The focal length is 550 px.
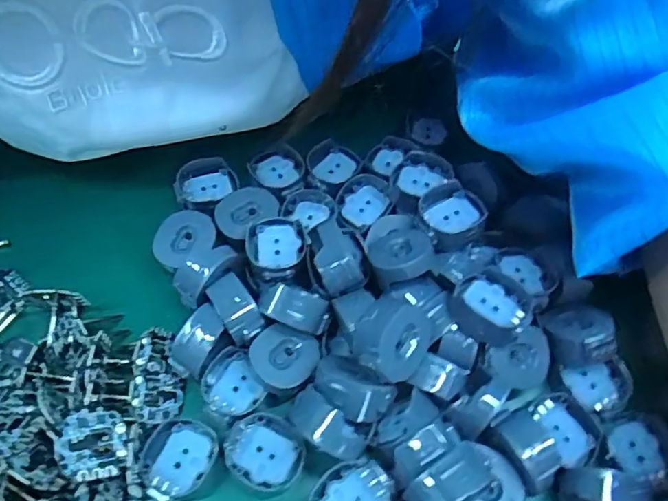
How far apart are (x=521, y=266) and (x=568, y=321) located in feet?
0.10

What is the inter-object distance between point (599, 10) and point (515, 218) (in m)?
0.10

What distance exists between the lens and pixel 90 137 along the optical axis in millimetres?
227

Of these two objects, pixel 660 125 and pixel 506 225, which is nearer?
pixel 660 125

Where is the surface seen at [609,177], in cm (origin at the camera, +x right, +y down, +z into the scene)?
(10.1, -2.7, 20.2)

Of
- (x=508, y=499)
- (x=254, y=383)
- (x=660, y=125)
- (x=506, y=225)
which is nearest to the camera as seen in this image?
(x=660, y=125)

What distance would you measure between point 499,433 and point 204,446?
0.11m

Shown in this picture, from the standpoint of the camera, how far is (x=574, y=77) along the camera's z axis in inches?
7.31

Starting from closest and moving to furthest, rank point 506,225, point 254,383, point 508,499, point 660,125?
point 660,125, point 508,499, point 254,383, point 506,225

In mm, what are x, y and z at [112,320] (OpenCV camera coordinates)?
(-95, 30, 235)

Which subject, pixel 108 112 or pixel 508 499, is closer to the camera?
pixel 508 499

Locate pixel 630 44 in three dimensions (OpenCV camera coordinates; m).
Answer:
(0.094, -0.065, 0.175)

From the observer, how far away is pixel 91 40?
205mm

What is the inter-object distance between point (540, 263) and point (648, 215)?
6.4 centimetres

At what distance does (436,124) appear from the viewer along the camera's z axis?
0.28m

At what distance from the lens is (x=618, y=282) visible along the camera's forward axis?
24.6cm

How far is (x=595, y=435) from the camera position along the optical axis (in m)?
0.21

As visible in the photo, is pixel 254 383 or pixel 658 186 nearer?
pixel 658 186

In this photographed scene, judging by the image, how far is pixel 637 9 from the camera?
17.1 centimetres

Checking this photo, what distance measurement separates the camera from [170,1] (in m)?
0.18

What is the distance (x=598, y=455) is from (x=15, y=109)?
25.8 centimetres

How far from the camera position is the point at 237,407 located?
211 millimetres

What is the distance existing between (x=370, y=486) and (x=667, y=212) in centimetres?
12.9
